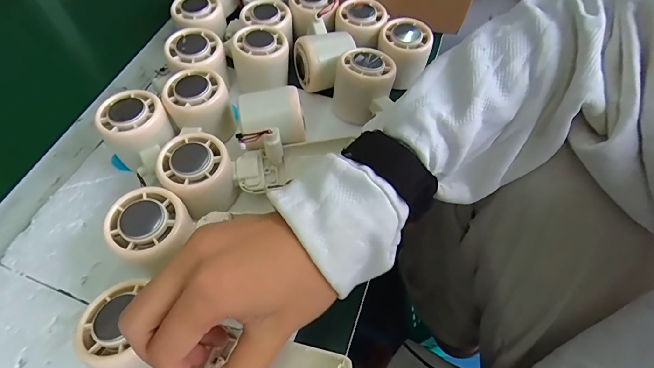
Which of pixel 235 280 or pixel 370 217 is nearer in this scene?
pixel 235 280

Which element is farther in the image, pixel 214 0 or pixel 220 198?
pixel 214 0

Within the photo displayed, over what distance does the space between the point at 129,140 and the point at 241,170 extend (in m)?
0.097

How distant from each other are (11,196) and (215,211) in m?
0.208

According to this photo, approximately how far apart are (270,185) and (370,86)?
0.129 metres

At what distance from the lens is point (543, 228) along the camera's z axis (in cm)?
24.5

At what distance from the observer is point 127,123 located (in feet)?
1.001

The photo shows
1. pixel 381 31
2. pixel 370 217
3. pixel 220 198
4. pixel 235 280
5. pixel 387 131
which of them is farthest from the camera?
pixel 381 31

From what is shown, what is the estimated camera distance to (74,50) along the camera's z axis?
748mm

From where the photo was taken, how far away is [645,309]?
8.32 inches

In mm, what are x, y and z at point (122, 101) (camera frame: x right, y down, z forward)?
(-175, -71, 315)

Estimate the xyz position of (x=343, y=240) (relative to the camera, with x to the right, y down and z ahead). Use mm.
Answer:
(9, 30, 196)

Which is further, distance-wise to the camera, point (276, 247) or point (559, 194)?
point (559, 194)

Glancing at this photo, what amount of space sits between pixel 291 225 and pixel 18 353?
0.234m

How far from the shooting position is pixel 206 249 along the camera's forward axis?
186 mm

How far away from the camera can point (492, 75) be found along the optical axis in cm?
21.4

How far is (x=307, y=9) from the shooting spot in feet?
1.327

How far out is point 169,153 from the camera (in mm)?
291

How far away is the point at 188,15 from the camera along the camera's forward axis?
0.393 m

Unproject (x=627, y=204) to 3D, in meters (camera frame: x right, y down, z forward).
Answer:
(0.184, 0.013, 0.225)

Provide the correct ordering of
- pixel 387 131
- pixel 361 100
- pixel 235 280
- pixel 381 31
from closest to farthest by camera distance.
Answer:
pixel 235 280 < pixel 387 131 < pixel 361 100 < pixel 381 31

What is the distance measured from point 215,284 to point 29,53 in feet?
2.603

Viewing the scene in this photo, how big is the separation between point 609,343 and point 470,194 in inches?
4.79
